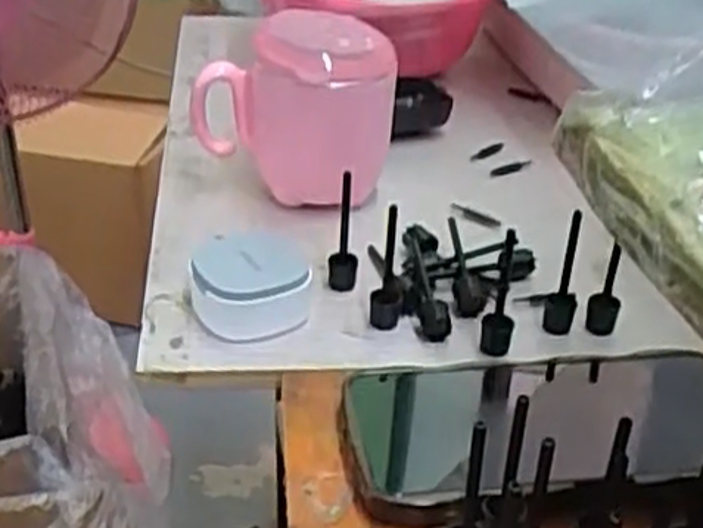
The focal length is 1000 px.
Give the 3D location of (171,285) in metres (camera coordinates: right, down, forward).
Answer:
(-0.090, 0.011, 0.501)

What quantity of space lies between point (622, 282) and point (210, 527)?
927 mm

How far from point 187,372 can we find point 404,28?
32.6 cm

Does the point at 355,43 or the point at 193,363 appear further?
the point at 355,43

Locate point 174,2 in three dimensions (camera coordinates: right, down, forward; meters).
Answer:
(-0.274, -0.405, 1.546)

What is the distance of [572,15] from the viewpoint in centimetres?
43.3

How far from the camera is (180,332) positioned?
469 millimetres

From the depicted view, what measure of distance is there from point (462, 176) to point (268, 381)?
0.743 feet

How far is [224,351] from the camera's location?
17.97 inches

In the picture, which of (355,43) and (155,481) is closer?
(355,43)

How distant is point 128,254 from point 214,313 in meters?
1.117

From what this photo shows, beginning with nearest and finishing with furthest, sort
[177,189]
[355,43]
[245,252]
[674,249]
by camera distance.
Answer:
[674,249] → [245,252] → [355,43] → [177,189]

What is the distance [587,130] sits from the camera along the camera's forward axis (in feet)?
1.106

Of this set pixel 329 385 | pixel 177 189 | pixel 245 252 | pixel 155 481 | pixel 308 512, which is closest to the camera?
pixel 308 512

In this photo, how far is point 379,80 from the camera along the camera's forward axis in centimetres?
52.3

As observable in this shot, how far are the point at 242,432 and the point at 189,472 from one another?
0.105 metres

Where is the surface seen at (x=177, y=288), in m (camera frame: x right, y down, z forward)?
(-0.087, 0.012, 0.497)

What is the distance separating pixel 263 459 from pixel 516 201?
85.7cm

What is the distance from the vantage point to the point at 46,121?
1522 millimetres

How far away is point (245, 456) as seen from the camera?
1.384 m

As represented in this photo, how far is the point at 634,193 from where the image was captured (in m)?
0.303

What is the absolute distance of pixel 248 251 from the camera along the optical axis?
488 millimetres

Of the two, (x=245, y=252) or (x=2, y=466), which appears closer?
(x=245, y=252)
